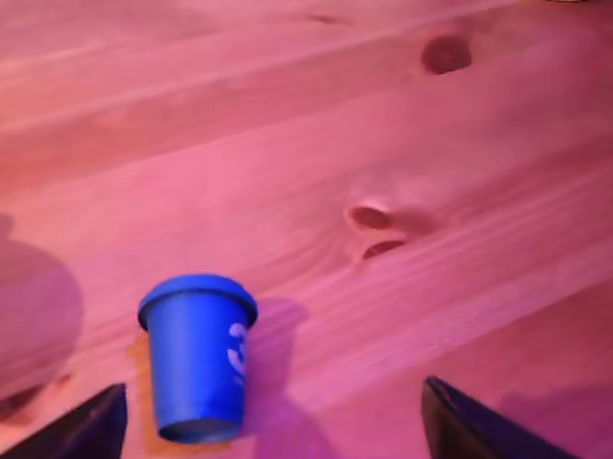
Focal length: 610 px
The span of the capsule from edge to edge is twenty-seven millimetres.
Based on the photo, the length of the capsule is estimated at forty-nine millimetres.
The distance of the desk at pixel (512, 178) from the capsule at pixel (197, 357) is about one hundred seventy-one millimetres.
